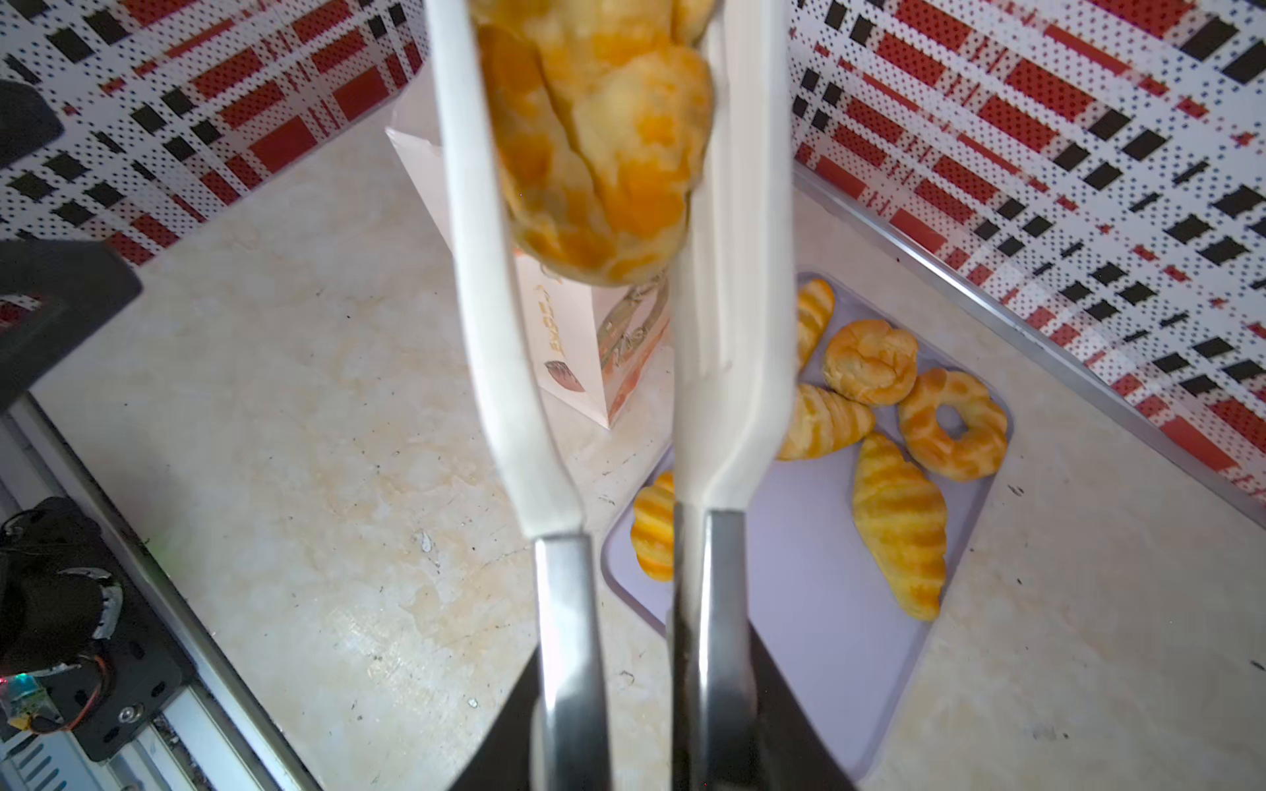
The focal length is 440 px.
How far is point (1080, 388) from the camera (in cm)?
49.2
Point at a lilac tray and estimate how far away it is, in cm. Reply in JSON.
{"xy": [841, 638], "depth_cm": 38.0}
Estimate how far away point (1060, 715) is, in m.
0.374
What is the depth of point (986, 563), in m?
0.412
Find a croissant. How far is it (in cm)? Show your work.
Location: (899, 503)
Endpoints: (867, 546), (944, 503)
Apparent size = √((944 - 867)² + (546 - 503)²) = 88 px
True size ≈ 7.2 cm
Depth = focal length · true size / apparent size = 440 · 7.2 / 88 = 36.0 cm
